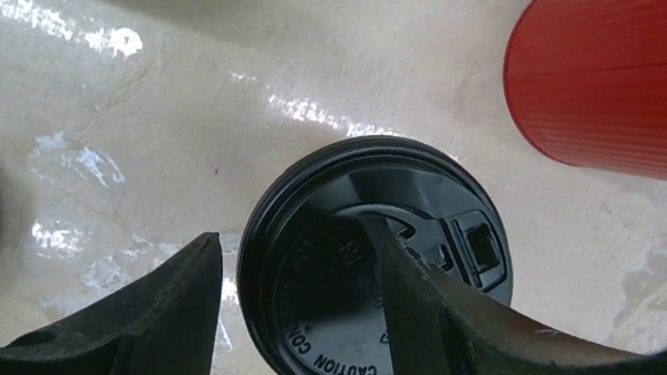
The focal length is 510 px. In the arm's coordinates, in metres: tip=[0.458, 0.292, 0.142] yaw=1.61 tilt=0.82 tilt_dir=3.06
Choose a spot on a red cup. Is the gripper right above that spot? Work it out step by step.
Red cup: pixel (608, 59)
Where the gripper would land: (300, 243)
Gap right in the picture: about 0.126 m
Gap up in the picture: about 0.063 m
Picture right, in the arm's axes = (cos(yaw), sin(yaw)) = (cos(1.61), sin(1.61)) = (-0.039, 0.999)
Picture up, in the arm's axes = (-sin(yaw), cos(yaw)) = (-0.999, -0.039)
Move = gap right * picture right + gap up * picture up = 0.126 * (-0.039, 0.999) + 0.063 * (-0.999, -0.039) = (-0.068, 0.123) m
New position = tip + move = (0.458, 0.292) + (-0.068, 0.123) = (0.390, 0.415) m
Distance to move = sqrt((-0.068)^2 + 0.123^2) = 0.141 m
Lined up (within 0.02 m)? 0.141 >= 0.02, so no
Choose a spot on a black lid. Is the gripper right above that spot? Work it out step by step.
Black lid: pixel (308, 286)
Where the gripper would land: (300, 243)
Gap right in the picture: about 0.002 m
Gap up in the picture: about -0.013 m
Picture right, in the arm's axes = (cos(yaw), sin(yaw)) = (cos(1.61), sin(1.61)) = (-0.039, 0.999)
Picture up, in the arm's axes = (-sin(yaw), cos(yaw)) = (-0.999, -0.039)
Move = gap right * picture right + gap up * picture up = 0.002 * (-0.039, 0.999) + (-0.013) * (-0.999, -0.039) = (0.013, 0.003) m
New position = tip + move = (0.458, 0.292) + (0.013, 0.003) = (0.471, 0.295) m
Distance to move = sqrt(0.013^2 + 0.003^2) = 0.013 m
Lined up (within 0.02 m)? 0.013 < 0.02, so yes
